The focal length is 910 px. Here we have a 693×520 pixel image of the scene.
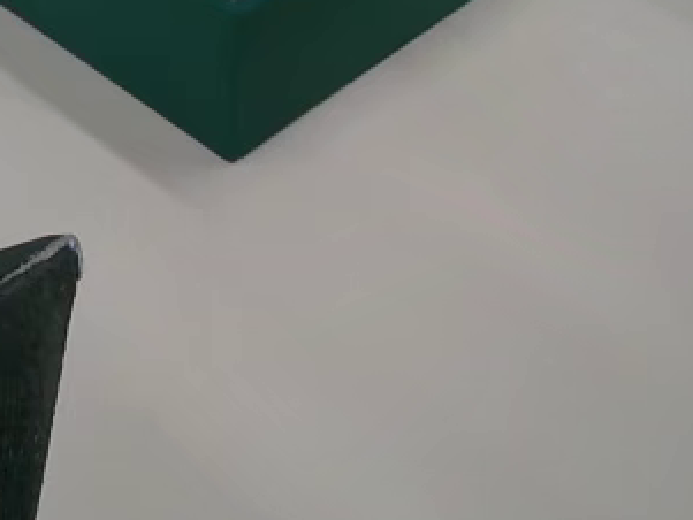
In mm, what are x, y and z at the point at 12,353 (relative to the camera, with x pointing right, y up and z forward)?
(-30, -8, 81)

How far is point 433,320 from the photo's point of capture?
24.5 centimetres

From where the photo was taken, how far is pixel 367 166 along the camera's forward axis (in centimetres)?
28.0

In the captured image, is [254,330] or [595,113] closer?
[254,330]

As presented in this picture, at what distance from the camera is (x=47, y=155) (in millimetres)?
266

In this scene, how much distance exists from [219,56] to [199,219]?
4.7cm

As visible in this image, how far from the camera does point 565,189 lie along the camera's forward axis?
0.934 ft

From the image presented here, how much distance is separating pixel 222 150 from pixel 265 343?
0.068 m

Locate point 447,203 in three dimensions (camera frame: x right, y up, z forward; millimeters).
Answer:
(30, 17, 274)

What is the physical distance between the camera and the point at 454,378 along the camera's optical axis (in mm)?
234

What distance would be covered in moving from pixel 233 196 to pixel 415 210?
0.054m

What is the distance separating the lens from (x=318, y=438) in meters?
0.219

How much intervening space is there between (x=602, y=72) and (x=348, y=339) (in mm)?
157

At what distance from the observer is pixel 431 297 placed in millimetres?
250

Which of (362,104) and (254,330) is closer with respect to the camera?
(254,330)

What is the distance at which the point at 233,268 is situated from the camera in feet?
0.812

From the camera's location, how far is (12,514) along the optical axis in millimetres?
79

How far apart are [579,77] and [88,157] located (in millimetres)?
174

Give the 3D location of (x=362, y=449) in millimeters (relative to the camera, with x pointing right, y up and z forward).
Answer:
(3, -44, 219)

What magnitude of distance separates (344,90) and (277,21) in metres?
0.058
